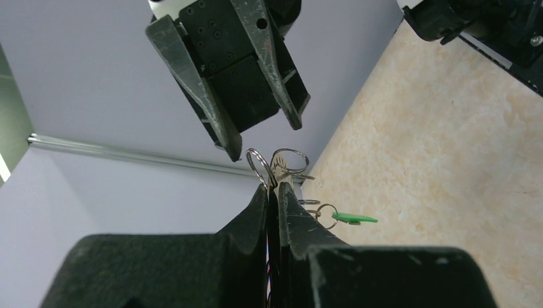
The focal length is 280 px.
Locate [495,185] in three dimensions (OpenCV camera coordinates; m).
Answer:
(0.326, 0.047, 0.406)

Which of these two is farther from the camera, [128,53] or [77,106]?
[77,106]

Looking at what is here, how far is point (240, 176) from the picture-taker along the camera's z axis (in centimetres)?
107.5

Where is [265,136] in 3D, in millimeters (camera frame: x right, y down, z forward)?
(-37, -60, 973)

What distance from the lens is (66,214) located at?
775mm

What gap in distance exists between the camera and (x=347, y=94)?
34.35 inches

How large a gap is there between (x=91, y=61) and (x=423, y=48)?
82.4 centimetres

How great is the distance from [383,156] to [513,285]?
34.2 cm

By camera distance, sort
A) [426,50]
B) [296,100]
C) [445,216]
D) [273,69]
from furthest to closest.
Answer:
[426,50] → [445,216] → [296,100] → [273,69]

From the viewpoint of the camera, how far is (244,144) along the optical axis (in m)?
0.986

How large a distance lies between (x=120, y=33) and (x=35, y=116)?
418 mm

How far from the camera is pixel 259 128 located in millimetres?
942

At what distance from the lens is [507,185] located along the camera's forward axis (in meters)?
0.391

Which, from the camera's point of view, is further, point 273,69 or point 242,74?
point 242,74

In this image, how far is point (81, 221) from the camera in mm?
778

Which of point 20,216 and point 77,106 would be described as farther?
point 77,106

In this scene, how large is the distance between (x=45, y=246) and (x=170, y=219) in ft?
1.018

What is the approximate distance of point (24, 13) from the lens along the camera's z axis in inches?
25.32

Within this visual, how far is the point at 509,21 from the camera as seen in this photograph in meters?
0.412

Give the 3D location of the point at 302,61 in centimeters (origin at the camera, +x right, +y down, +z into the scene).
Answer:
(7.6, -26.2, 78.7)

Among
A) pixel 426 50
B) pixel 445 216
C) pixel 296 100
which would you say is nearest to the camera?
pixel 296 100

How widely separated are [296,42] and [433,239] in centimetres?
56.8

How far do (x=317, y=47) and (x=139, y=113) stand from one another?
577 millimetres
